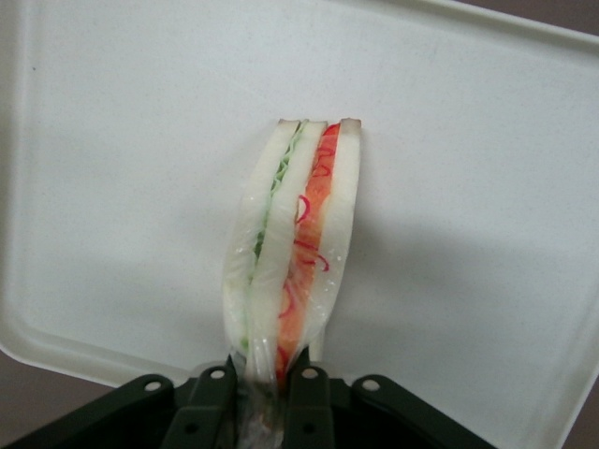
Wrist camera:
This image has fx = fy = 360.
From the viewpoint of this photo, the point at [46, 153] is 0.218 m away.
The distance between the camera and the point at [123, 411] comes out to 0.098 m.
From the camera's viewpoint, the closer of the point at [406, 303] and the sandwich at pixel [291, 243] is the sandwich at pixel [291, 243].
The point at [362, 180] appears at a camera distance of 0.207 m.
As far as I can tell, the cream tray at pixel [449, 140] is 0.198 m from the camera.
